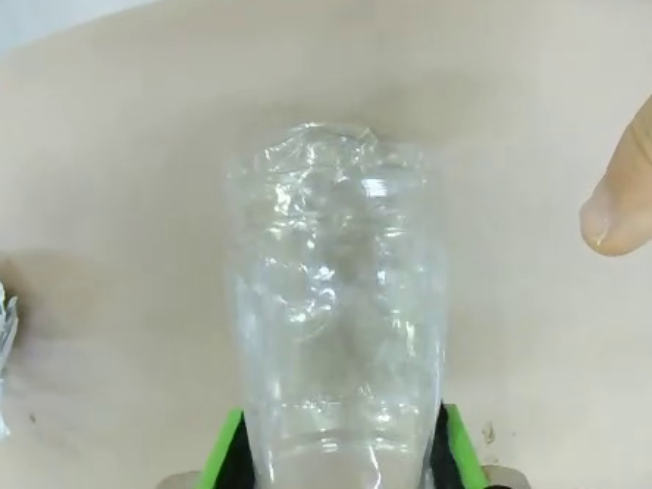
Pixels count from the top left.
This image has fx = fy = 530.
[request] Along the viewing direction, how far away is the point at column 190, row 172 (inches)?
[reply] 6.6 inches
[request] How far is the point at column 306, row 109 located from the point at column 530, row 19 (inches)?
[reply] 3.0 inches
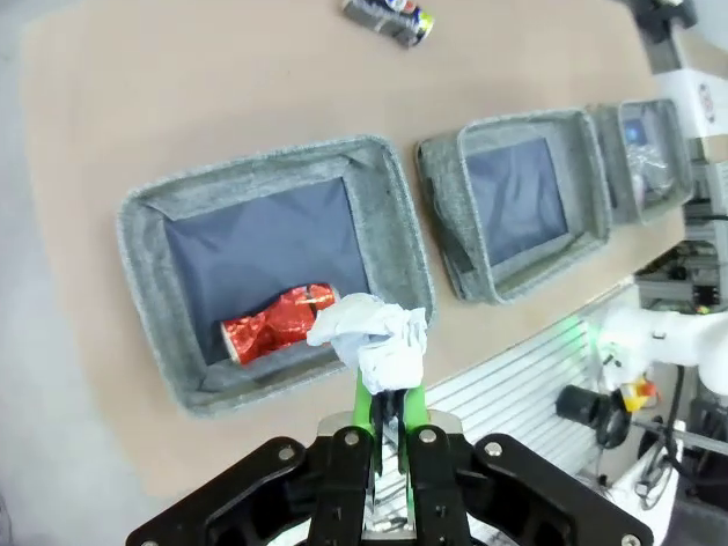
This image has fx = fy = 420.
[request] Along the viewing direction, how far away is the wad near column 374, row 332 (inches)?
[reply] 5.2 inches
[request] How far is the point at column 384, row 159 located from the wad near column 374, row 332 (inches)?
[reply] 13.1 inches
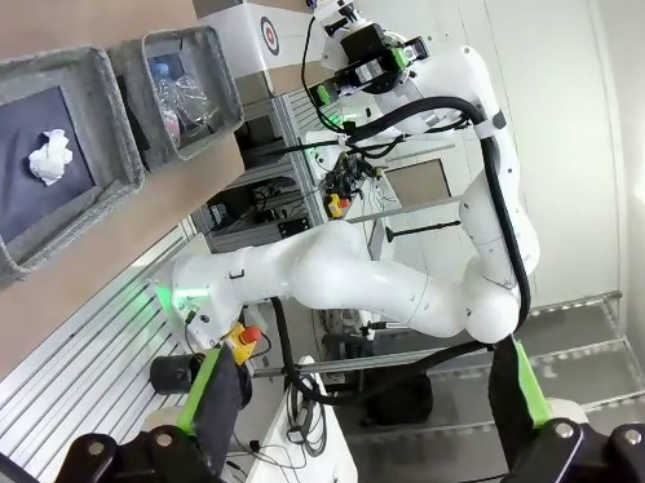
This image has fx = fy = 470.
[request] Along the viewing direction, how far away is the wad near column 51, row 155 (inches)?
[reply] 20.2 inches
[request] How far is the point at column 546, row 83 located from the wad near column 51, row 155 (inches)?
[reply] 136.2 inches
